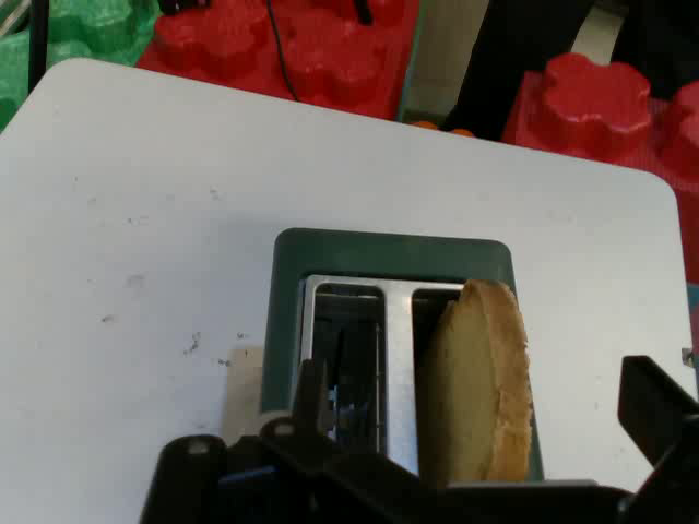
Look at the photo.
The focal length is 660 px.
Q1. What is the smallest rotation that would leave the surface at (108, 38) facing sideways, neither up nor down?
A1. 12°

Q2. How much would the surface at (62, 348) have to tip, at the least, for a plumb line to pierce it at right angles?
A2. 0°

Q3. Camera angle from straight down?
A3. 37°

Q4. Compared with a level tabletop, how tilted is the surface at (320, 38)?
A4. 1°

